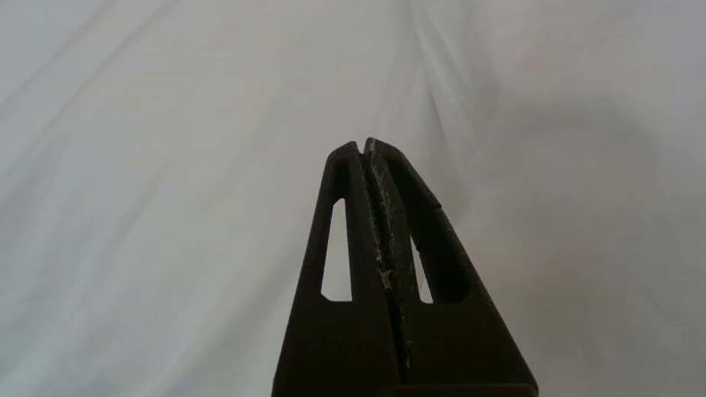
Which one is more in the foreground, the spot at [240, 79] or the spot at [545, 178]?
Answer:
the spot at [545, 178]
Depth to the spot at [570, 224], please. In millimetres, please.
Answer:
roughly 157 mm
distance from camera to the spot at [648, 148]? In millimetres, please.
Answer:
roughly 145 mm
Measure the straight-line distance from the spot at [669, 379] to the spot at [164, 160]. In millimetres, please.
Answer:
roughly 258 mm
Which has more distance from the camera: the spot at [164, 160] or the spot at [568, 238]?
Answer:
the spot at [164, 160]
Looking at this photo, what's the depth of the spot at [669, 379]? In millimetres, please.
Answer:
roughly 150 mm
Any idea how far the spot at [570, 224] is from the spot at [648, 148]? In millimetres, please.
Answer:
roughly 31 mm
